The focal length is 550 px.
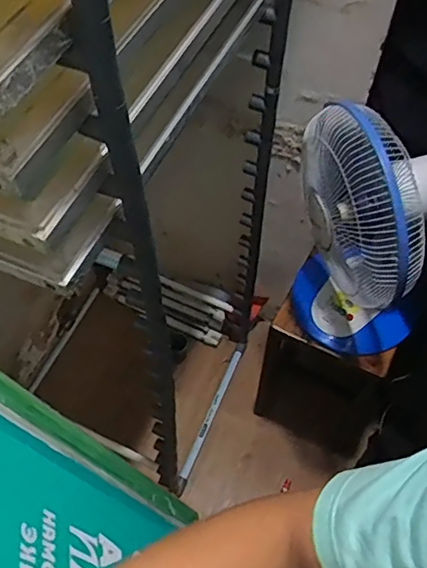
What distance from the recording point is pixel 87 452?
1.887 feet

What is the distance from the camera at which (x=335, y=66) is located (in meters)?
1.084

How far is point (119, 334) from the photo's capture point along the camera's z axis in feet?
5.540

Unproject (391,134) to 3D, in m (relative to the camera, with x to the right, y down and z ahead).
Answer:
(0.261, -0.218, 0.819)

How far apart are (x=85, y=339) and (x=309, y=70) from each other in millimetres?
990

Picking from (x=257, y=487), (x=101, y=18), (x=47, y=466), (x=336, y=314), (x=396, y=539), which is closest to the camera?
(x=396, y=539)

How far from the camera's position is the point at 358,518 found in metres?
0.355

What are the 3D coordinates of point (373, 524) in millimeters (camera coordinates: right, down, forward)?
(104, 156, 347)

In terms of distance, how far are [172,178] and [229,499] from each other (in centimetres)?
89.2

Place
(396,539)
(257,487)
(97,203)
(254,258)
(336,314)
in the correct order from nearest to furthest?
(396,539) → (97,203) → (336,314) → (254,258) → (257,487)

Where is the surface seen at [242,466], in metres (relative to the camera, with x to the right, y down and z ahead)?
(0.084, 0.523, 1.558)

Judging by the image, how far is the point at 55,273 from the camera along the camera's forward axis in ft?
1.945

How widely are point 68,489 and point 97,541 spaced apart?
2.22 inches

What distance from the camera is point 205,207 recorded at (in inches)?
58.32

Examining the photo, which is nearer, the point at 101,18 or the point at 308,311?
the point at 101,18

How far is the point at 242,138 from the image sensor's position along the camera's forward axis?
122.1 centimetres

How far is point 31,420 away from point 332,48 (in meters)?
0.882

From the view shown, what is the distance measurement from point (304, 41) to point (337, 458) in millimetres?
1064

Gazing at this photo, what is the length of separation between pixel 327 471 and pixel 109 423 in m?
0.651

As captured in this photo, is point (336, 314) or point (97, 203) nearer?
point (97, 203)

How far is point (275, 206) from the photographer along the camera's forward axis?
140.3 cm

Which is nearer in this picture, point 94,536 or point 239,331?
point 94,536

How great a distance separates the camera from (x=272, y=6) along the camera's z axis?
2.973 ft
